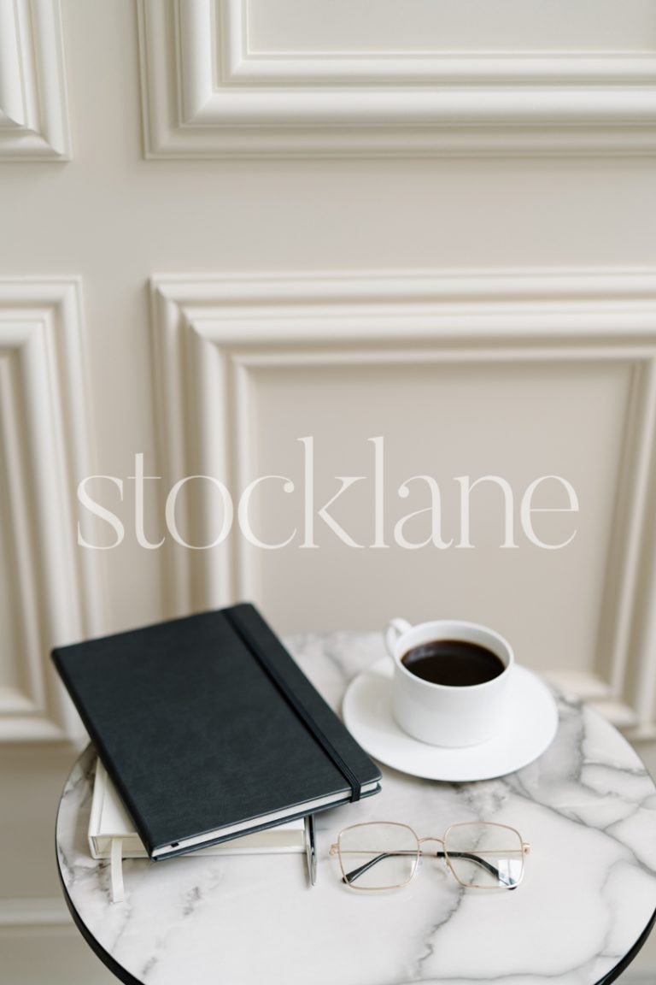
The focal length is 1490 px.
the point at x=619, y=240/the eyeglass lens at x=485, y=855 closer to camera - The eyeglass lens at x=485, y=855.
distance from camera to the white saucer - 41.4 inches.
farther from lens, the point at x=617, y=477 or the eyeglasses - The point at x=617, y=477.
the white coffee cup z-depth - 40.7 inches.
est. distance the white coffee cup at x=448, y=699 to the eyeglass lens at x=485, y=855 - 4.3 inches.
